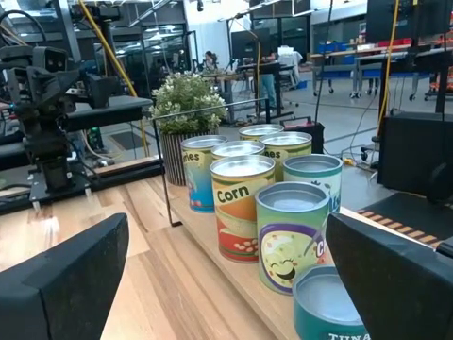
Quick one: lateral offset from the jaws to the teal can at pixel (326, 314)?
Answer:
My estimate is 78mm to the right.
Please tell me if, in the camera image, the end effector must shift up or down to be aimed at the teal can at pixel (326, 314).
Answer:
Head down to aim at the teal can at pixel (326, 314).
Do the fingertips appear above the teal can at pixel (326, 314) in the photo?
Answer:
Yes.
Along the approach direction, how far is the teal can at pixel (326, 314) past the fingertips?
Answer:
75mm from the fingertips.
